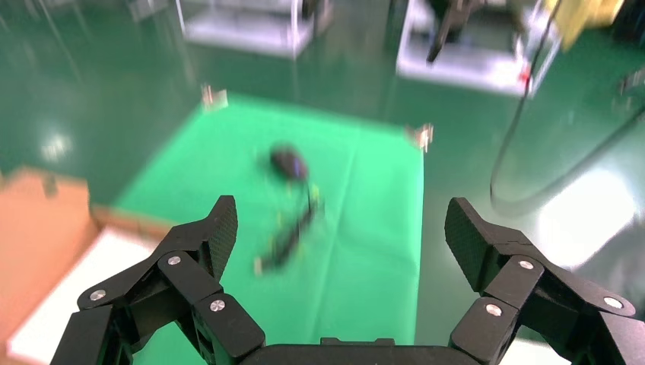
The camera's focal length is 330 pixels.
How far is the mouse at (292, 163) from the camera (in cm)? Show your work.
Actual size ~ 6.3 cm
Opposite edges: (271, 163), (305, 163)
Size in the image = 305 - 271 = 34 px
Distance from the camera = focal length * actual size / size in the image = 330 * 6.3 / 34 = 61.1 cm
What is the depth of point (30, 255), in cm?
48.2
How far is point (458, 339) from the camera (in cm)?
7.5
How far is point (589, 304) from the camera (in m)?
0.090
